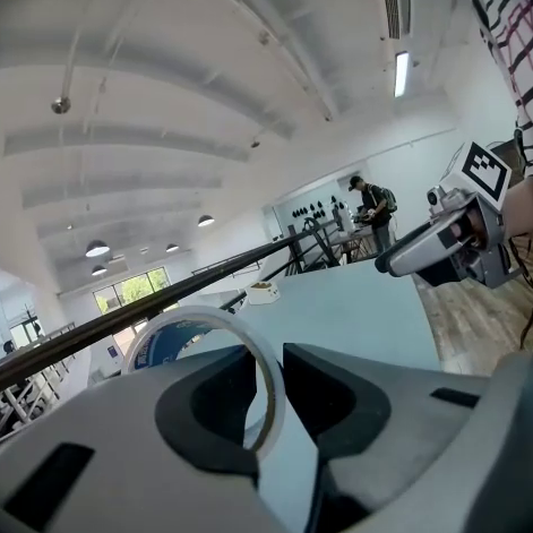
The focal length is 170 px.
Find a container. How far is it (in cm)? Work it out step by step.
Location: (261, 294)
Opposite edges: (246, 295), (279, 290)
Apparent span = sqrt((279 - 246)^2 + (295 - 290)^2) = 33 px
True span ≈ 17.5 cm
Distance = focal length * true span / apparent span = 170 * 17.5 / 33 = 90.2 cm
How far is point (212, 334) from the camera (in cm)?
67.5
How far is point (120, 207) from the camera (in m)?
3.51
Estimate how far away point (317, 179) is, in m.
3.99
